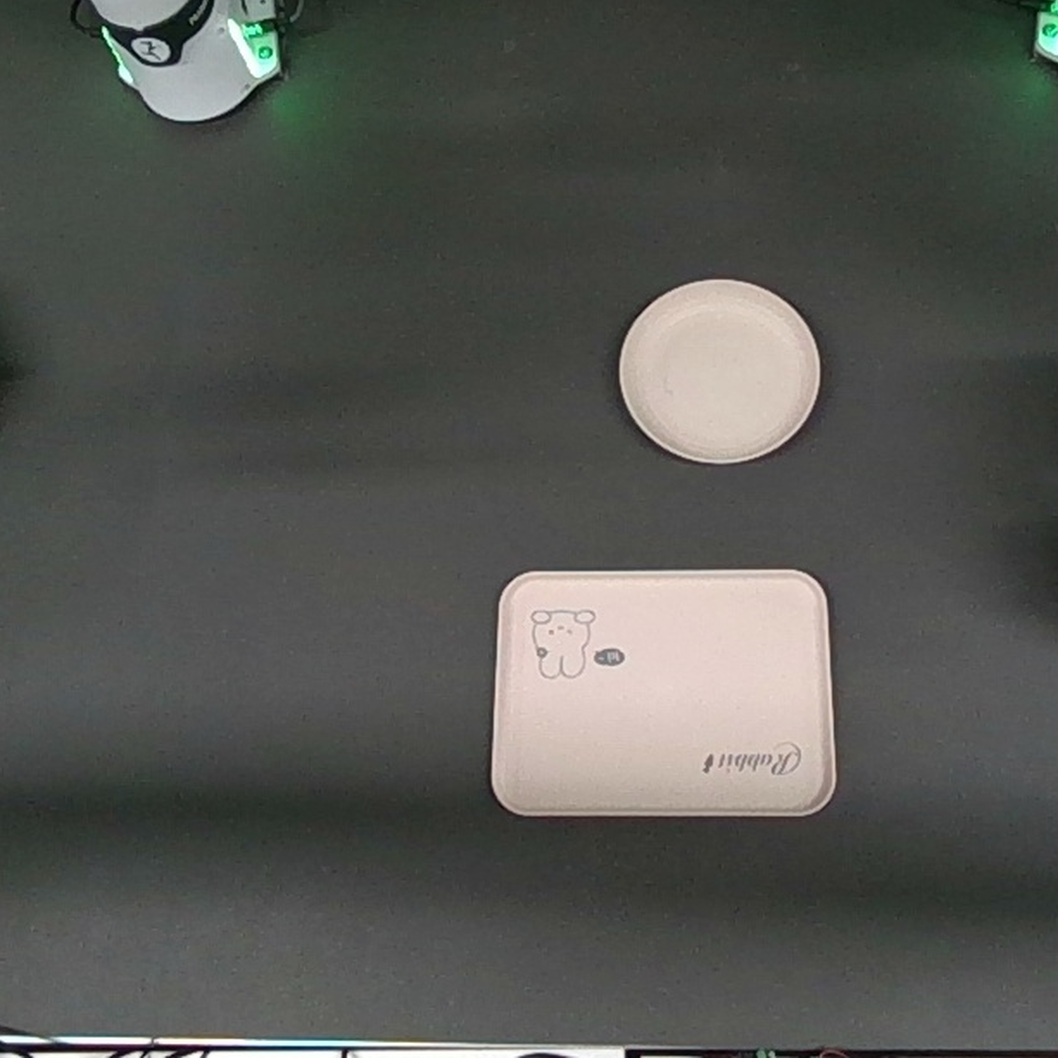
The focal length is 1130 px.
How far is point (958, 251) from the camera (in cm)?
116.9
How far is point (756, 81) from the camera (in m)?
1.243
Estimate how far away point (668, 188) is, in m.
1.205
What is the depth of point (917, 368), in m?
1.125
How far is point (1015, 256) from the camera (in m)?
1.163
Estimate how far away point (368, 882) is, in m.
0.981
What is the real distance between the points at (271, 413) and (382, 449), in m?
0.121
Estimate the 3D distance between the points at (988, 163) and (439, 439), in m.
0.649
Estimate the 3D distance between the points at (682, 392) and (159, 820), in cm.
62.0
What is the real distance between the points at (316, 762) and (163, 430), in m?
0.374
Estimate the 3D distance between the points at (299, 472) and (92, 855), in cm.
38.6
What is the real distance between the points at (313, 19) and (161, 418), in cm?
50.6
